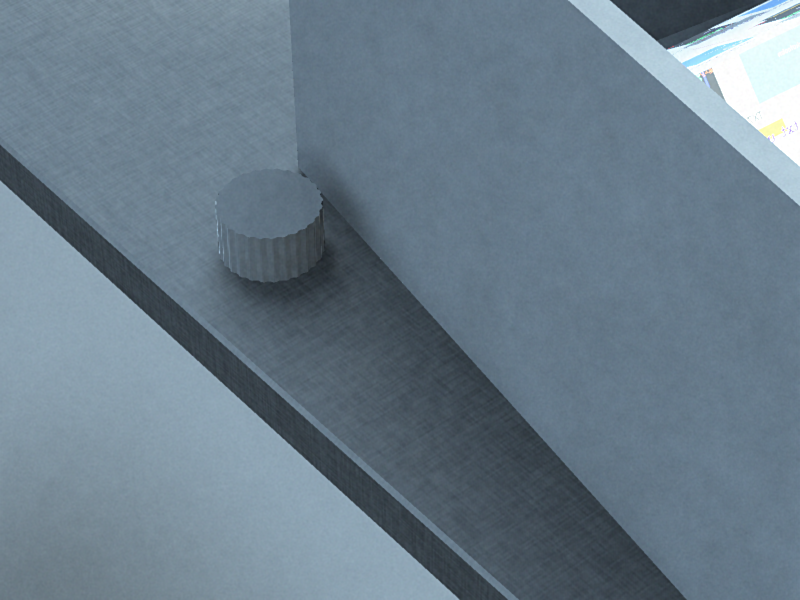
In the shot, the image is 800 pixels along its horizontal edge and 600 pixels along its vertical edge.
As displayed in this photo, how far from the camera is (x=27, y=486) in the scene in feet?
6.038

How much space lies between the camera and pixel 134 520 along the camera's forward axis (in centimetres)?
181.3

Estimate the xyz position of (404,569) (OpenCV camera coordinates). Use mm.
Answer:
(3, 205, 1773)

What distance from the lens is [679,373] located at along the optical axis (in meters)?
0.821

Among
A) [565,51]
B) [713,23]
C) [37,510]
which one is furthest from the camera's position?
[37,510]

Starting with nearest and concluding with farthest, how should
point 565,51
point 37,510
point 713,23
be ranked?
point 565,51 < point 713,23 < point 37,510

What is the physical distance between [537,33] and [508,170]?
0.076m

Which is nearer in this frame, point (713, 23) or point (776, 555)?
point (776, 555)

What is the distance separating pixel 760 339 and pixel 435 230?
0.228 metres

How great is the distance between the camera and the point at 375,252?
1.028 m

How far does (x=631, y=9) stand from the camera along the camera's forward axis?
1.112 metres

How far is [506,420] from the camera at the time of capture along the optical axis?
0.953m

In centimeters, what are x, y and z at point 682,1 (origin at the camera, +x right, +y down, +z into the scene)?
(13.7, -14.5, 112.8)

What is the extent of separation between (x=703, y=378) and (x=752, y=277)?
0.065 meters

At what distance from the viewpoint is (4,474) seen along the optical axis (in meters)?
1.850

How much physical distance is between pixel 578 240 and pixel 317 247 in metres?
0.197

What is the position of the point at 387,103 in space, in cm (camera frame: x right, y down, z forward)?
(-0.5, -8.1, 95.7)

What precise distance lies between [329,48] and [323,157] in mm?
68

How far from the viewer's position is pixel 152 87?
1.118 m

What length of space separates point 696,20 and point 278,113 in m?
0.212

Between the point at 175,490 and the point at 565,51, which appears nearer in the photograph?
the point at 565,51

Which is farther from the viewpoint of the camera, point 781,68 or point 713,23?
point 713,23

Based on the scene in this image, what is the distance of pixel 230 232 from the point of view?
1.004 m
